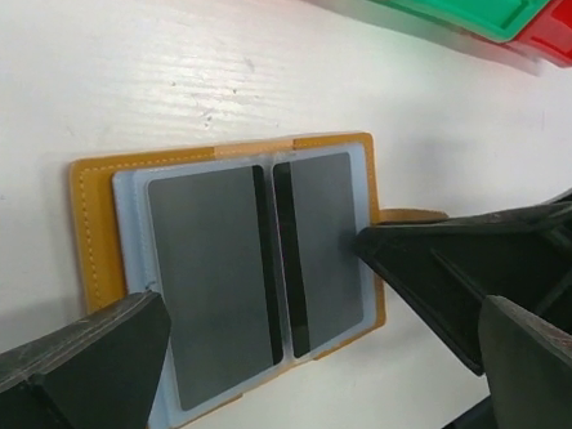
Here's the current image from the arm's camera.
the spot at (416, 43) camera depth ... 12.6 in
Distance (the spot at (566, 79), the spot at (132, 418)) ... 19.6 in
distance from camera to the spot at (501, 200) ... 16.1 in
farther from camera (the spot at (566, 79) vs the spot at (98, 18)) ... the spot at (566, 79)
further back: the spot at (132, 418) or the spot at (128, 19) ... the spot at (128, 19)
